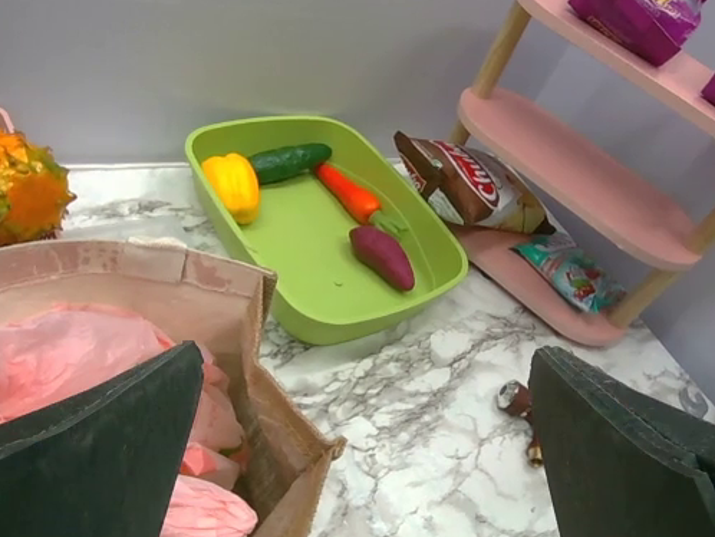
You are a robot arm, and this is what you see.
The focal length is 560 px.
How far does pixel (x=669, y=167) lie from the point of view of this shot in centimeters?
87.1 centimeters
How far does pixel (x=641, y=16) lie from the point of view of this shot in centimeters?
59.5 centimeters
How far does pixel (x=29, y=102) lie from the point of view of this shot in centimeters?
66.8 centimeters
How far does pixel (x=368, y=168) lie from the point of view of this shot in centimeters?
85.6 centimeters
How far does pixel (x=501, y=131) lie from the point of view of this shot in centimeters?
75.7 centimeters
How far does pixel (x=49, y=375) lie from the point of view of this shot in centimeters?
27.8 centimeters
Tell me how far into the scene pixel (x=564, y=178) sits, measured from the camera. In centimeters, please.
72.3 centimeters
